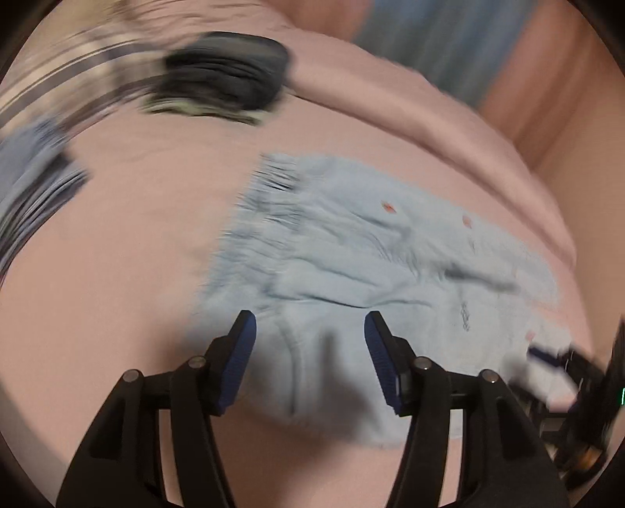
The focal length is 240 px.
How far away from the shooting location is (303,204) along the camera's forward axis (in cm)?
22.0

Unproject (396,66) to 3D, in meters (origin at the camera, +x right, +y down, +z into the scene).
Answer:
(0.368, -0.846, 0.765)

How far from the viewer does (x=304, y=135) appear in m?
0.308

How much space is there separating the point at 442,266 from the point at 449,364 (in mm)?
106

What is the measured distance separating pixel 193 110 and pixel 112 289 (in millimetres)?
287

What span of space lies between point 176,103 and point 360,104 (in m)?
0.360

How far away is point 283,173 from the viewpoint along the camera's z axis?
23.9cm

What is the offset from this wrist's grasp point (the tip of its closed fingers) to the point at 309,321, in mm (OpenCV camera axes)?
(-3, 7, 24)

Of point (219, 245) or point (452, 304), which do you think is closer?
point (219, 245)

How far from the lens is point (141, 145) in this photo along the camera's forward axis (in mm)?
200

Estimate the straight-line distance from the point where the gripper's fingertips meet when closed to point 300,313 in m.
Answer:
0.027

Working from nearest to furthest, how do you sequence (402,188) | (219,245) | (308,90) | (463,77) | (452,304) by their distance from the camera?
(219,245) < (452,304) < (402,188) < (308,90) < (463,77)

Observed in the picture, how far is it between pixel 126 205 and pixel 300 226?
0.513ft

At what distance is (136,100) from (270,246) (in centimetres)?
37.6

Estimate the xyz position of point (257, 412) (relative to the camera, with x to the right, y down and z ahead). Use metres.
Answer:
(-0.031, 0.087, 0.111)

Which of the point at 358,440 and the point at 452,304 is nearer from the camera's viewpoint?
the point at 358,440

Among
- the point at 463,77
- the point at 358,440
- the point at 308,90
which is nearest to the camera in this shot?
the point at 358,440

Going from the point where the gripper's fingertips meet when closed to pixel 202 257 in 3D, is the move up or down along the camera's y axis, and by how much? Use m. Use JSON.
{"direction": "up", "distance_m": 0.035}

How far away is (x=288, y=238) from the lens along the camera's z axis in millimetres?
190

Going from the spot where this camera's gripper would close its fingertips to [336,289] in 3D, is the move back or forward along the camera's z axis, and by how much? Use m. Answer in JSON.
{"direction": "forward", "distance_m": 0.046}

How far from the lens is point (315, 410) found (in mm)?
120

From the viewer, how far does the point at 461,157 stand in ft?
1.490

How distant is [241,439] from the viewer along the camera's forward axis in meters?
0.099

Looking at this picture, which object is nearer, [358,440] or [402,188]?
[358,440]

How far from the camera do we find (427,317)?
188mm

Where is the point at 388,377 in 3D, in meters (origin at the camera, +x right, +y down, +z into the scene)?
(0.027, 0.043, 0.075)

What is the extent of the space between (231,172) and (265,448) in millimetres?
227
